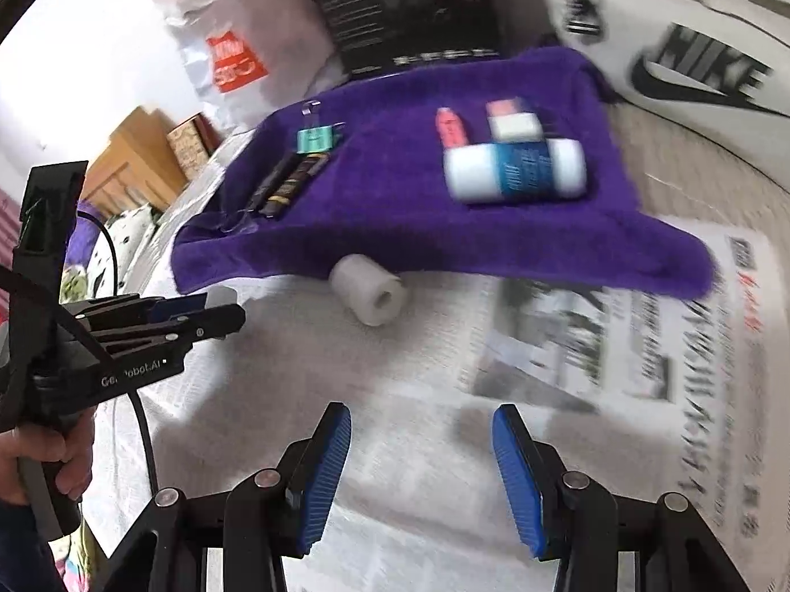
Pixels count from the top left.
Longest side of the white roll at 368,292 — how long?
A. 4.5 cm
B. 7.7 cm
A

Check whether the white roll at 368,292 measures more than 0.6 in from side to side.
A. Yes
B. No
A

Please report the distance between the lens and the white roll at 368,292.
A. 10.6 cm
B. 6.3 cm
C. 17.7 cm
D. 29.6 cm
C

